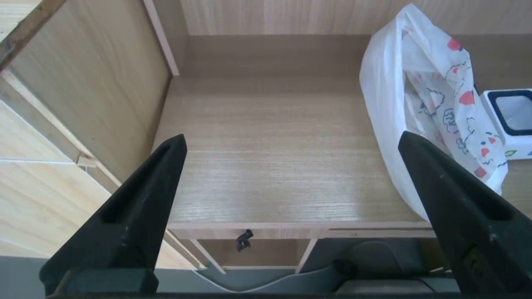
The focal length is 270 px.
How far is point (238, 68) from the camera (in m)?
0.597
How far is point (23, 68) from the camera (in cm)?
25.7
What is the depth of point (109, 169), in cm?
40.0
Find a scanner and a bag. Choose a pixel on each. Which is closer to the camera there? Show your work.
Scanner: pixel (516, 116), depth ≈ 45.5 cm
Bag: pixel (424, 108), depth ≈ 52.9 cm
Depths: 45.5 < 52.9
Closer to the camera: scanner
